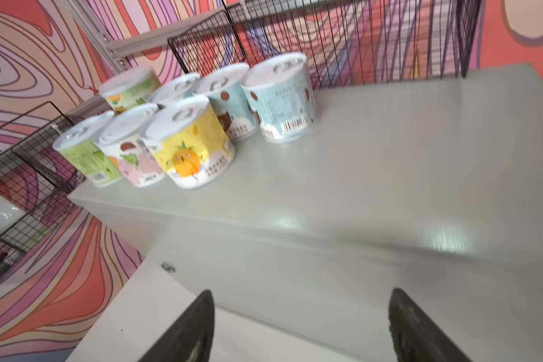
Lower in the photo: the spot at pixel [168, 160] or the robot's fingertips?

In the photo, the robot's fingertips appear lower than the spot at pixel [168, 160].

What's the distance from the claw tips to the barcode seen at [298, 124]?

The gap from the gripper tips to the barcode seen at [298, 124] is around 18.5 centimeters.

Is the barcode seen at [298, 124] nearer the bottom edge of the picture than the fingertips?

No.

